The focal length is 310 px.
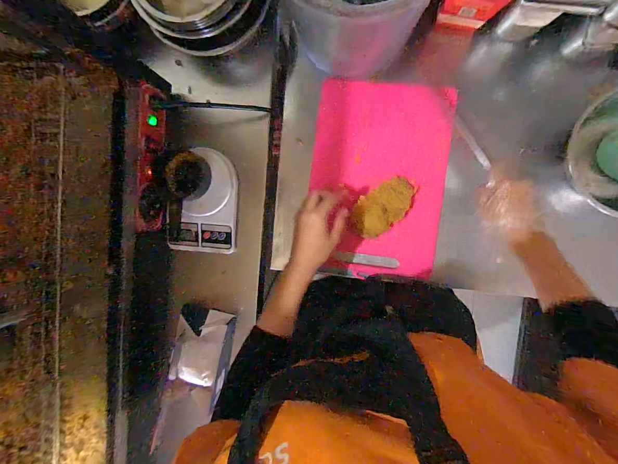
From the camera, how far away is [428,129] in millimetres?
565

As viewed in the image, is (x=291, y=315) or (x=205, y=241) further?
(x=205, y=241)

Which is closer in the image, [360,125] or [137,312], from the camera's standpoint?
[137,312]

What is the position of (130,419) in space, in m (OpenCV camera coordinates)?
(-0.281, 0.295, 0.480)

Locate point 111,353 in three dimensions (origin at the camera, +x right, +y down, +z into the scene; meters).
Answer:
(-0.298, 0.183, 0.460)

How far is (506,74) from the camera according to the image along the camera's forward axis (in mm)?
608

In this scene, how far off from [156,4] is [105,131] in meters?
0.22

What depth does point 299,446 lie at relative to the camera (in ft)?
0.80

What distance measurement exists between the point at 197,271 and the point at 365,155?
1.250 ft

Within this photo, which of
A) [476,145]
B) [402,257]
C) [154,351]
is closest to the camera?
[154,351]

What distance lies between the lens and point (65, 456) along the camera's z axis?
1.542ft

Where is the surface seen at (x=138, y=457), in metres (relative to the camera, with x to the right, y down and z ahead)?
(-0.269, 0.356, 0.482)

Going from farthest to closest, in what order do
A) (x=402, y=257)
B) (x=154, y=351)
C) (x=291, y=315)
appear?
(x=402, y=257), (x=154, y=351), (x=291, y=315)

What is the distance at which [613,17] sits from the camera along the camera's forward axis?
1.408 feet

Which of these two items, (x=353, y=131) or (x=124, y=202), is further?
(x=353, y=131)

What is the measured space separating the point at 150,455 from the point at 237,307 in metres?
0.26

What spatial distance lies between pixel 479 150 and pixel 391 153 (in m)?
0.25

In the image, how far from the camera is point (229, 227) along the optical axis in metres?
0.56

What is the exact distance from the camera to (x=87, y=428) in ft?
1.56

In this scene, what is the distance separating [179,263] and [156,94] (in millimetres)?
285

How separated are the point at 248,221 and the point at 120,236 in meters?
0.20

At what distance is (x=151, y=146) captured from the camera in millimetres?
498

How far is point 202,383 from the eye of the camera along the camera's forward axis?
1.776ft
